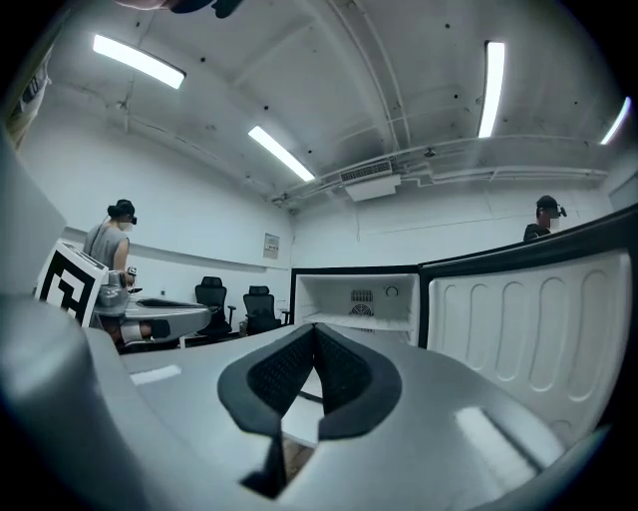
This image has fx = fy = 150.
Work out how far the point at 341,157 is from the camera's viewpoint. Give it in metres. Roughly 2.551 m
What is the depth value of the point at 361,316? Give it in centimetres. Roughly 58.3 cm
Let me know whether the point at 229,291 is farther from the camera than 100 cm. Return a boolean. True
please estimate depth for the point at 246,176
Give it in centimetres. Roughly 260.0 cm
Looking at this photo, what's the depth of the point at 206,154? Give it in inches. Roughly 75.4 in
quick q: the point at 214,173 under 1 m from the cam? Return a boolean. False
